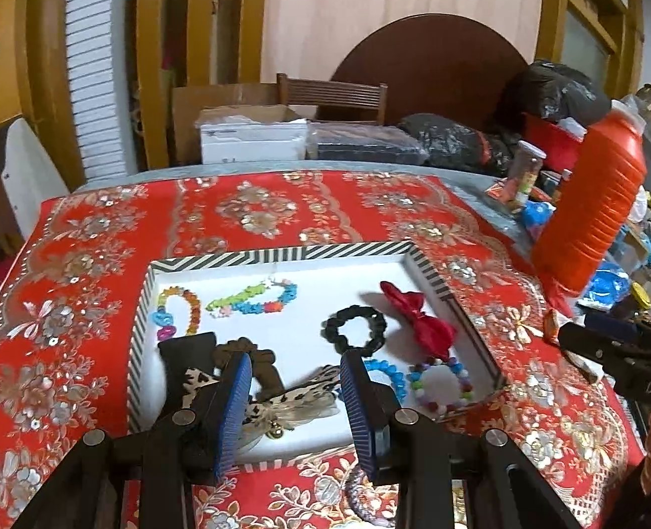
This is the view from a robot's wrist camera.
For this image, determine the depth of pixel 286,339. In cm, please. 29.7
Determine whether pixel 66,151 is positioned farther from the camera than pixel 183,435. Yes
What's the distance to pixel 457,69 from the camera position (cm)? 104.7
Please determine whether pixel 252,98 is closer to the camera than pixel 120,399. No
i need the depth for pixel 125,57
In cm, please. 77.3
